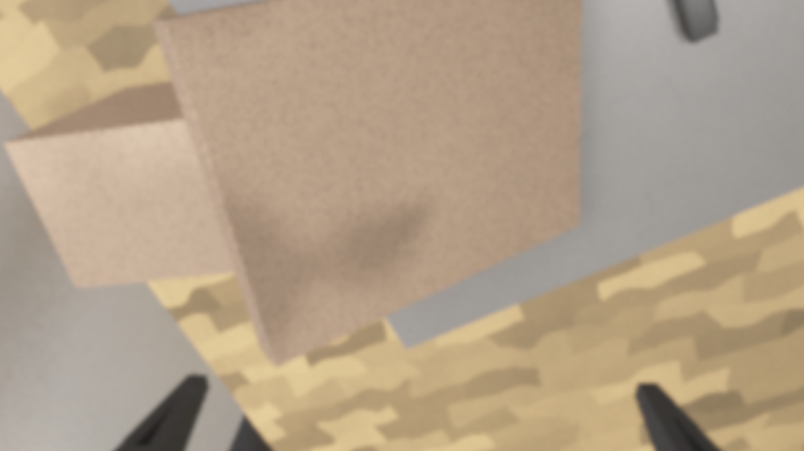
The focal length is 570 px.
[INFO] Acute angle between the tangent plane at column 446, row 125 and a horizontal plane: 36 degrees
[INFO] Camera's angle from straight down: 26 degrees
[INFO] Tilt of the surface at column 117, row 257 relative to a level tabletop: 0 degrees
